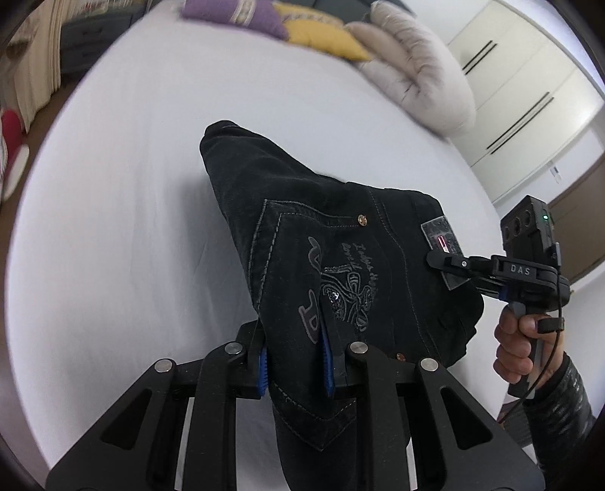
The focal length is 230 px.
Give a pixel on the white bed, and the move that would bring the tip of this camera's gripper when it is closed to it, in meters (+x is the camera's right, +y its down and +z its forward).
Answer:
[114,212], offset (-0.148, -0.063, 0.018)

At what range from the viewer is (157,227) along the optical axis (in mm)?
164

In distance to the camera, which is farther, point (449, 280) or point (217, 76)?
point (217, 76)

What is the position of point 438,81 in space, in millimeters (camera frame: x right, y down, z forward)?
(555, -638, 608)

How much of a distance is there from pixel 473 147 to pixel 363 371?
7.759 feet

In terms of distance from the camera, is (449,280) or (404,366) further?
(449,280)

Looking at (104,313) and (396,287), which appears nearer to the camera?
(104,313)

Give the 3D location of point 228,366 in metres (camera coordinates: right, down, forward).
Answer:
(-0.022, 0.039, 0.067)

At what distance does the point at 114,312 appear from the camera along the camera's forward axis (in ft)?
0.396

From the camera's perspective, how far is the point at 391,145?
0.501 m

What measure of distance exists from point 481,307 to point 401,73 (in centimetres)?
101.3

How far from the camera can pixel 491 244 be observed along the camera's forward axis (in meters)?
0.631

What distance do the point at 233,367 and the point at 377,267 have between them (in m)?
0.145

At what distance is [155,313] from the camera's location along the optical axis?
0.136 m

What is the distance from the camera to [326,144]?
341 millimetres

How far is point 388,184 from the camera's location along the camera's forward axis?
15.04 inches

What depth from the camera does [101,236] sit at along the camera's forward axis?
0.446ft

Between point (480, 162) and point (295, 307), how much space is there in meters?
2.349
